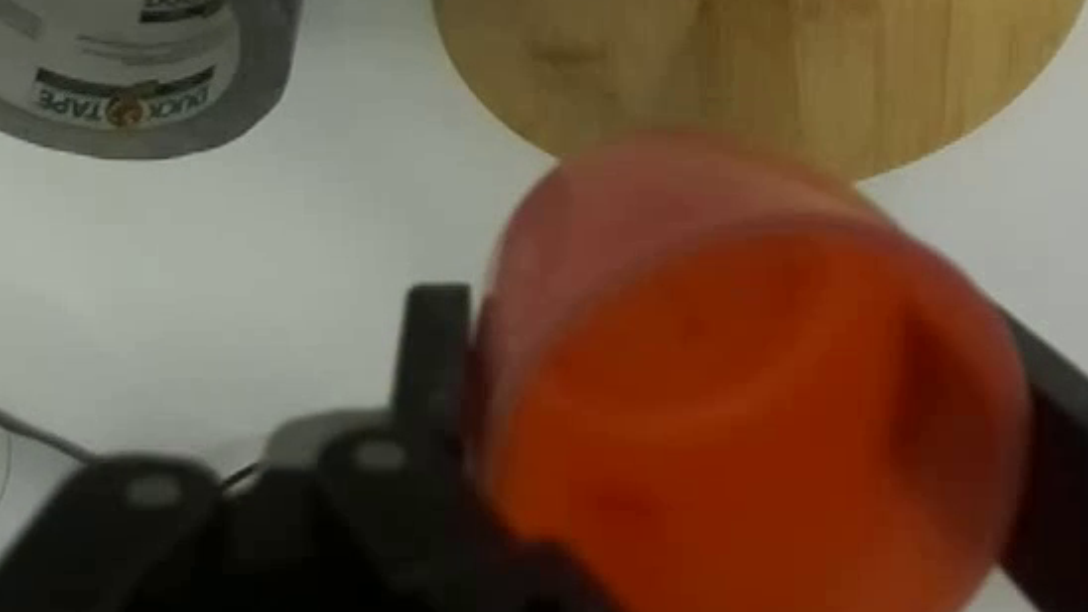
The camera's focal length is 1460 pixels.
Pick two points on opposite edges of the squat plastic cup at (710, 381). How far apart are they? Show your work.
Actual size ≈ 6.2 cm
Opposite edges: (513, 216), (969, 597)
Size in the image = √((969 - 513)² + (597 - 216)²) = 594 px
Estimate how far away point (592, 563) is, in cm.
16.5
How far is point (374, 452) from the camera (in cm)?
12.4
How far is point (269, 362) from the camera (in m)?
0.56
